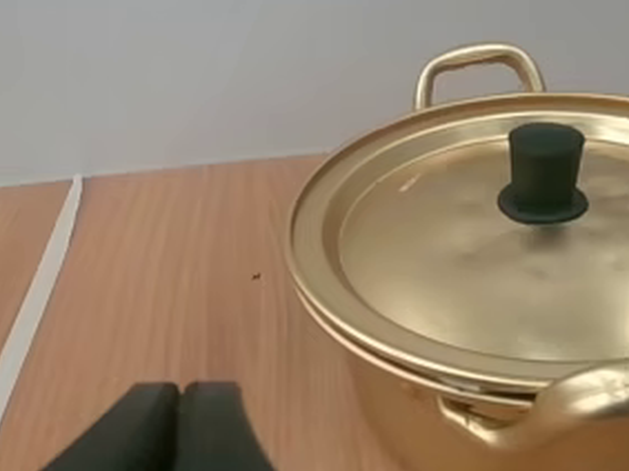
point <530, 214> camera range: 27.3 cm.
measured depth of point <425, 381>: 23.0 cm.
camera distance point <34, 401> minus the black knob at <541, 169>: 7.9 cm.
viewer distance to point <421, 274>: 26.5 cm.
